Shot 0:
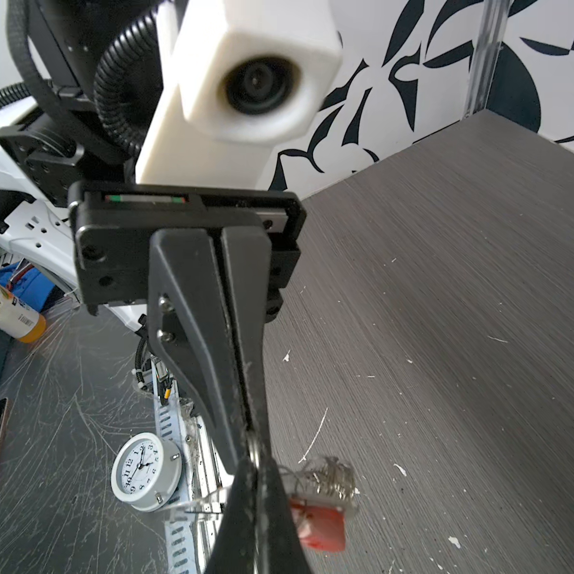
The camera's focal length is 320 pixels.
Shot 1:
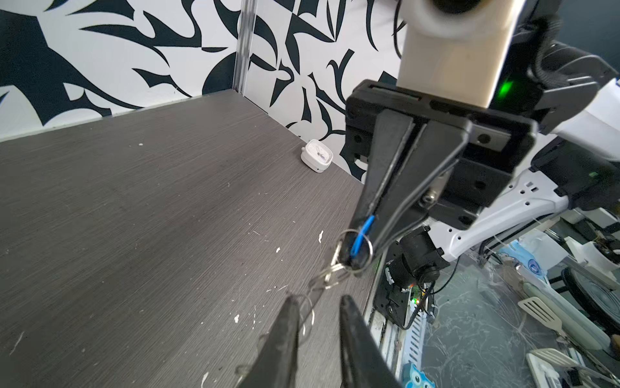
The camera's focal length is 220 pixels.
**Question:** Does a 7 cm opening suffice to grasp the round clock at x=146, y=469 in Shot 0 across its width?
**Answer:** No.

